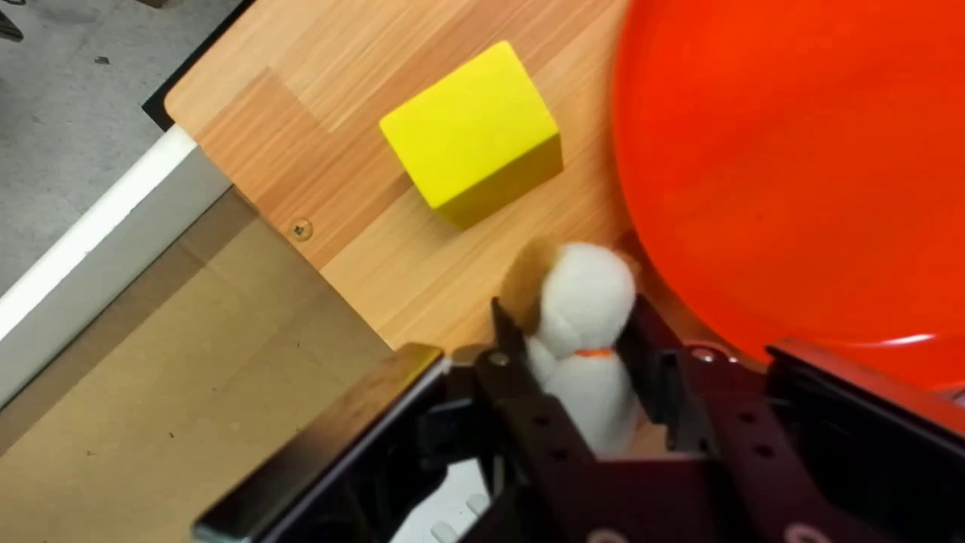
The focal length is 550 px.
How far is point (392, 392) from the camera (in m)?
0.110
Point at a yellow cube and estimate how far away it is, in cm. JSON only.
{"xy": [476, 135], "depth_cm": 14.6}
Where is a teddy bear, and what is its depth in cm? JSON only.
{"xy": [588, 295], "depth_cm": 14.4}
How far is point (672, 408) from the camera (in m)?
0.120
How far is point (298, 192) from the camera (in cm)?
19.0
